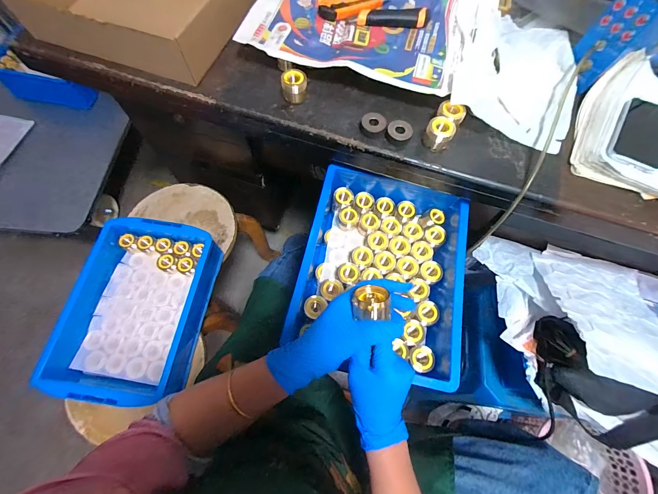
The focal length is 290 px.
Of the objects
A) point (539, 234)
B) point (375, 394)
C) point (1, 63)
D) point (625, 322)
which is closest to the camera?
point (375, 394)

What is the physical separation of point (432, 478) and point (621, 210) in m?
0.498

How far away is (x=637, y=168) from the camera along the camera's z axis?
44.8 centimetres

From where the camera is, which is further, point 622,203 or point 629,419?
point 629,419

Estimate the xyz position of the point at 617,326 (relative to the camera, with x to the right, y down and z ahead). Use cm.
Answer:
(47.8, 13.2, 48.3)

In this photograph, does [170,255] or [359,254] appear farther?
[170,255]

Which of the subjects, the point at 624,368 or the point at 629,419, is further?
the point at 629,419

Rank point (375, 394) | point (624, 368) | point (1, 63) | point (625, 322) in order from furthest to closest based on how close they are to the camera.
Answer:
1. point (1, 63)
2. point (625, 322)
3. point (624, 368)
4. point (375, 394)

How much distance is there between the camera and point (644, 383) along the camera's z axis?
423 millimetres

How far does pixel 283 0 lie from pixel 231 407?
26.10 inches

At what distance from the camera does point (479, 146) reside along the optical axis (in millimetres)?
472

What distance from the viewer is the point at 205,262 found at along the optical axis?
2.070ft

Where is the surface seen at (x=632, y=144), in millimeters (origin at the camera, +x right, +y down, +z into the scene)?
(481, -163, 462)

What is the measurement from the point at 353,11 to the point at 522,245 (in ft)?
1.927

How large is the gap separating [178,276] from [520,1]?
0.941 m

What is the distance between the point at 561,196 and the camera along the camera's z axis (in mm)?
444

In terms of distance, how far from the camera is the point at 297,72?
468 millimetres

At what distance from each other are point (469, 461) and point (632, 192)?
49.1 centimetres

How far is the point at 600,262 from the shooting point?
2.047 ft

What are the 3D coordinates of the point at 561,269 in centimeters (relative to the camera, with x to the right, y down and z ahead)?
(47.8, 4.6, 59.9)

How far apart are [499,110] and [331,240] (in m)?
0.352

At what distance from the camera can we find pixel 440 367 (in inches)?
19.05

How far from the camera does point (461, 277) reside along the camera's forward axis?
467 millimetres
